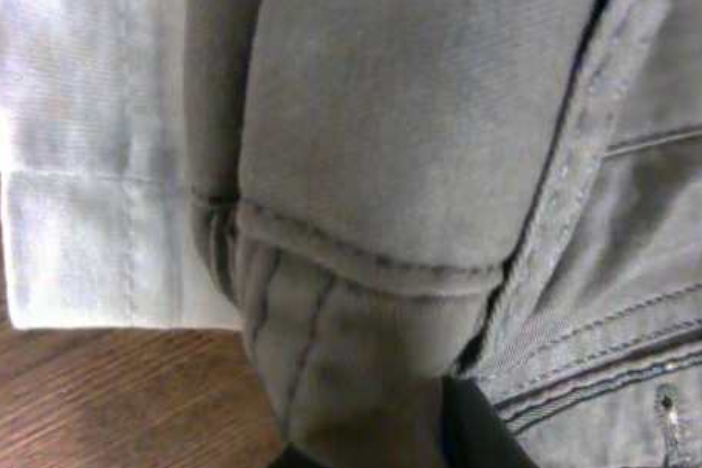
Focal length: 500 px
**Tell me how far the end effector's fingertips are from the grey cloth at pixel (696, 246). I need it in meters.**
Around 0.127 m

